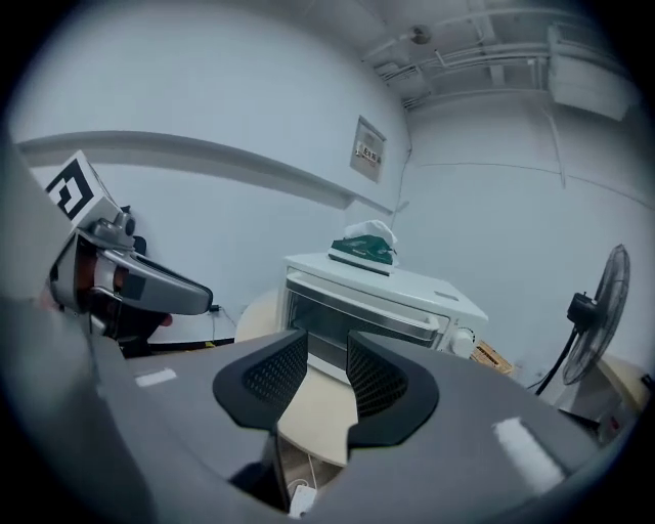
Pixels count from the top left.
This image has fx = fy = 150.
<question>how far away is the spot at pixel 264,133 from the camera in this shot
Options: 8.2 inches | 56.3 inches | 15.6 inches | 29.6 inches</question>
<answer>29.6 inches</answer>
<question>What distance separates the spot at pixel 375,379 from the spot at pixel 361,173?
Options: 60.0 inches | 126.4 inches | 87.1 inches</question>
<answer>60.0 inches</answer>
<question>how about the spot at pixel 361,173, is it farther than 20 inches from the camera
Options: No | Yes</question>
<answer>Yes</answer>
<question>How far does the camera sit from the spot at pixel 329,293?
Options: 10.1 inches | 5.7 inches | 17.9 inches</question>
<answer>10.1 inches</answer>
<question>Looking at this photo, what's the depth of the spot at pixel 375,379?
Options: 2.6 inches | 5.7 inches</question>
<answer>2.6 inches</answer>
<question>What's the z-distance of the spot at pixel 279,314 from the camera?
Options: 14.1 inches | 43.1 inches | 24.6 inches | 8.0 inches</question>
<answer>14.1 inches</answer>
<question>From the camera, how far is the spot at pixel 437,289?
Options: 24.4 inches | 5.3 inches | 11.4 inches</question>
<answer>11.4 inches</answer>
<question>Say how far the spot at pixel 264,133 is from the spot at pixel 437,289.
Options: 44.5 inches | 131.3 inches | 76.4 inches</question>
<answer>44.5 inches</answer>
